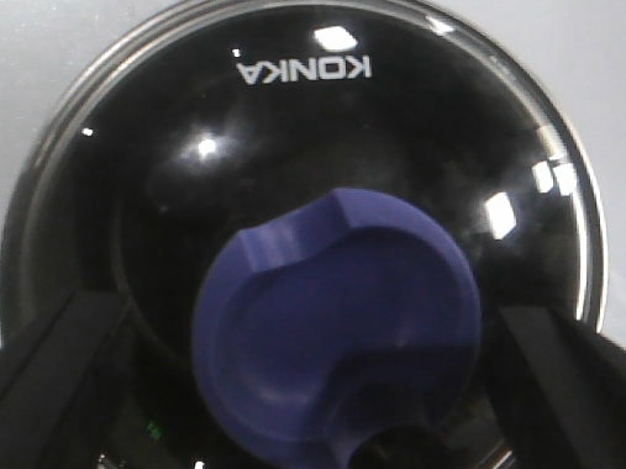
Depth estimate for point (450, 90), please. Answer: About 16.1cm.
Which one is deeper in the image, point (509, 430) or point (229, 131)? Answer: I think point (229, 131).
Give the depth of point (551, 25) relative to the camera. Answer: I'd estimate 26.2cm.
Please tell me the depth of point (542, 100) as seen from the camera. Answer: The depth is 16.8cm.
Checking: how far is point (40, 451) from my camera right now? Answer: Depth: 7.4cm.
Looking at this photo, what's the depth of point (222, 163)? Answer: The depth is 15.5cm.
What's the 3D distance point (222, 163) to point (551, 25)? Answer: 18.1cm or so.
